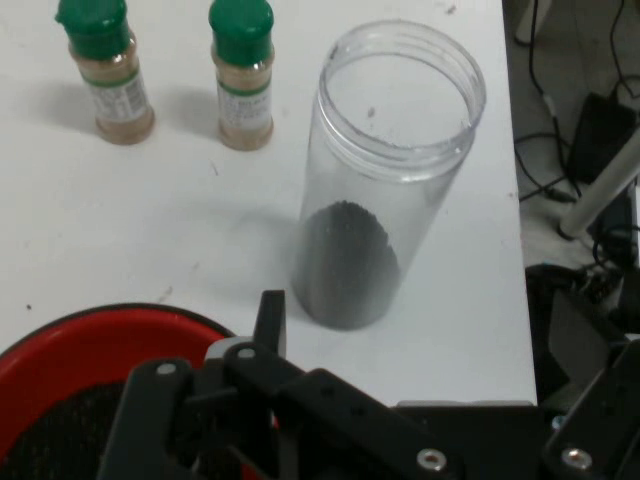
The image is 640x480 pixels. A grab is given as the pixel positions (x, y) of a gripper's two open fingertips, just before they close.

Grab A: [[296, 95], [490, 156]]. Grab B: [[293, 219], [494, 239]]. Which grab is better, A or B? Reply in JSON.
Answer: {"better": "A", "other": "slips"}

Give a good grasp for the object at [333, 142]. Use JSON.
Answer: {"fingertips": [[290, 104], [490, 162]]}

